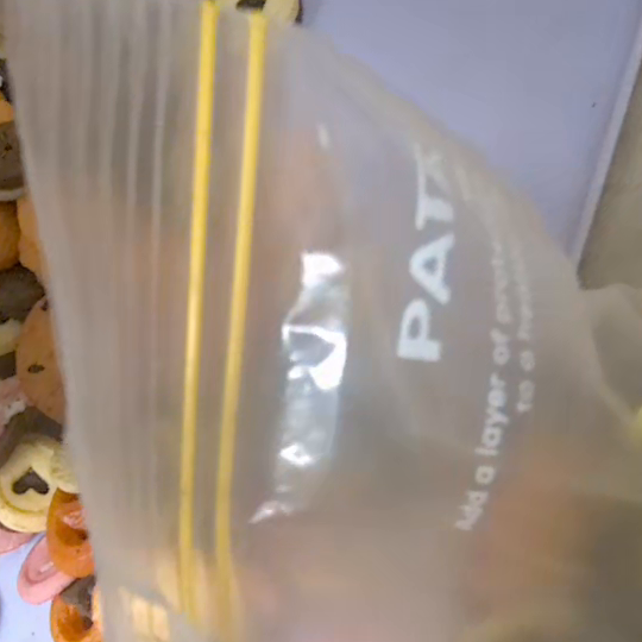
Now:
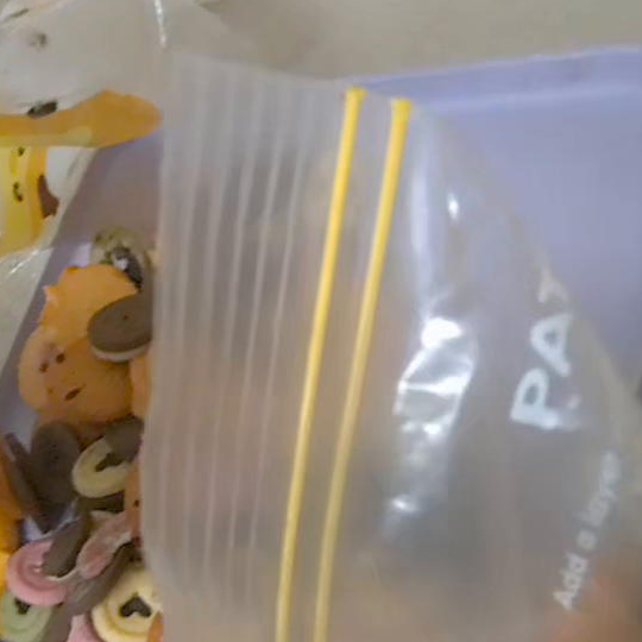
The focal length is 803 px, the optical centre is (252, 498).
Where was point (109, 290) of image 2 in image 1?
out of view
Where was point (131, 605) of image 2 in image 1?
[26, 481]
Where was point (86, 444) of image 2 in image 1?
out of view
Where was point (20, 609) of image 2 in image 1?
out of view
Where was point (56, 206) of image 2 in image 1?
out of view
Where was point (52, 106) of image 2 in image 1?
out of view
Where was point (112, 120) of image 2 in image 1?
out of view
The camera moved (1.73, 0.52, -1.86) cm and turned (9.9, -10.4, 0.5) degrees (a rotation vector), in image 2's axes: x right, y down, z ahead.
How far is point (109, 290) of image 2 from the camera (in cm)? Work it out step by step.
Match in image 1: out of view, so can't triangulate
Depth by eye ≈ 32.3 cm
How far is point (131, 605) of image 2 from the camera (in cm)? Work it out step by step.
Match in image 1: (26, 481)
Lens distortion: small, but non-square pixels can throw off triangulation
Depth by eye ≈ 28.0 cm
